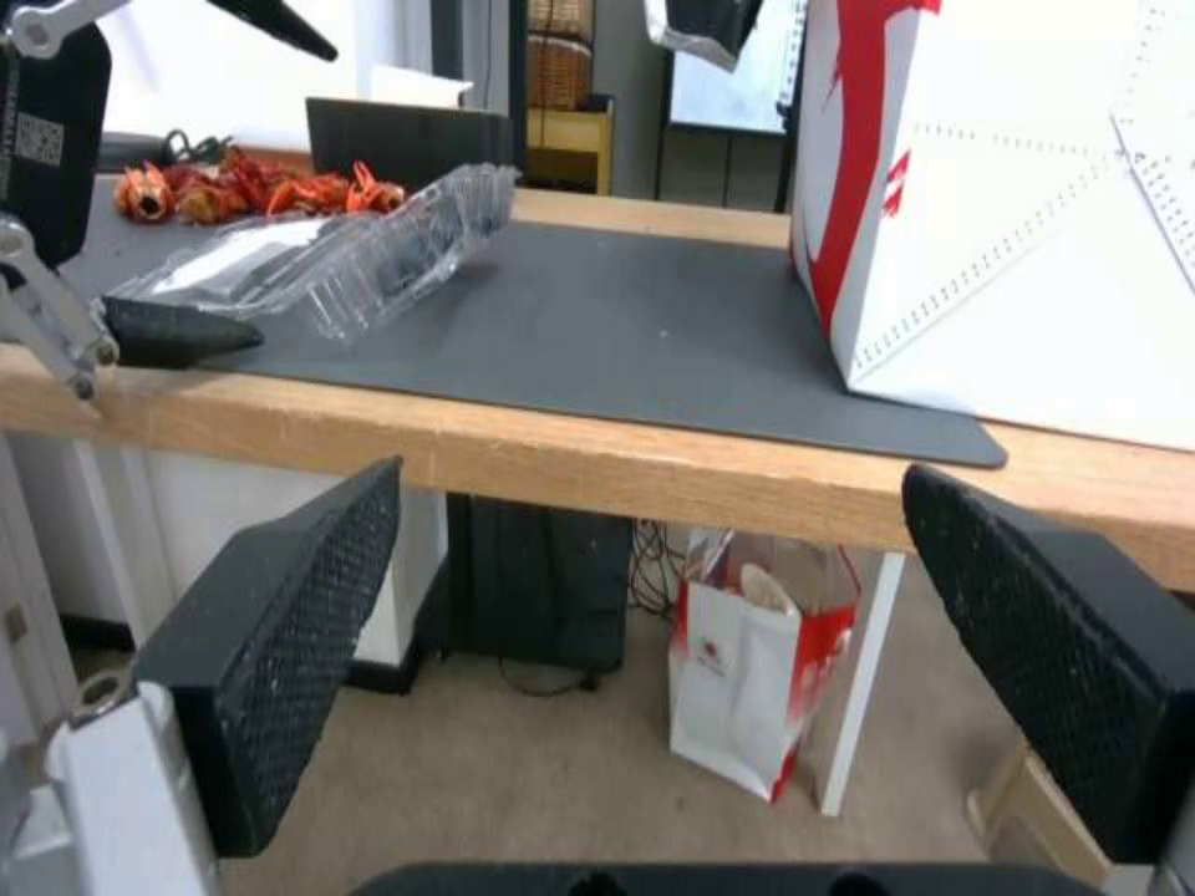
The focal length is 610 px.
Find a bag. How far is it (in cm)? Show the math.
Location: (766, 605)
Opposite edges: (669, 645), (825, 679)
Span in pixels = √((825 − 669)² + (679 − 645)²) = 160 px
Real span ≈ 27.1 cm
Distance = focal length × real span / span in pixels = 610 × 27.1 / 160 = 103.3 cm
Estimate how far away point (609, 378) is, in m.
0.33
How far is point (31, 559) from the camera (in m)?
1.07
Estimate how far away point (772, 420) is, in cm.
30.6
